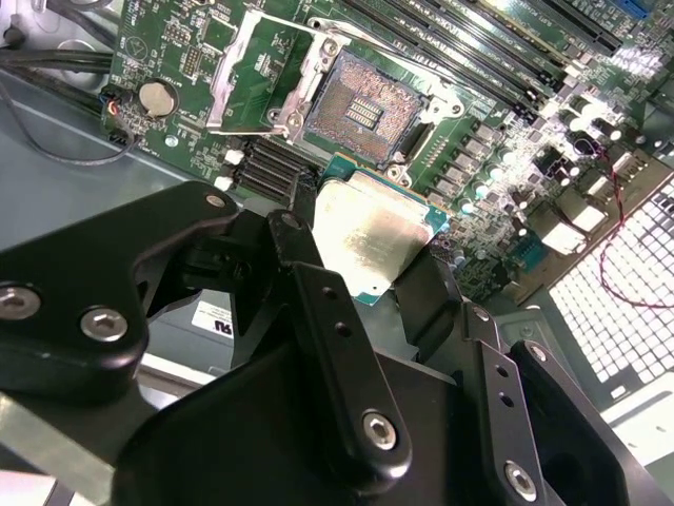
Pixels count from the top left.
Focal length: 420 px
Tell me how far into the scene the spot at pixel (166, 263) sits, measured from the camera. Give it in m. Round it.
0.09
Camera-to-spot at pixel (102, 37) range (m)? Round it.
0.24
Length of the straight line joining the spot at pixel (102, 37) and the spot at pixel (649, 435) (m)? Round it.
0.65
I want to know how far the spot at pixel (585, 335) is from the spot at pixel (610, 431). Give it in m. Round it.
0.17
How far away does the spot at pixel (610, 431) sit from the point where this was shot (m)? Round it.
0.09
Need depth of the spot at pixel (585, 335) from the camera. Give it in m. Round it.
0.24
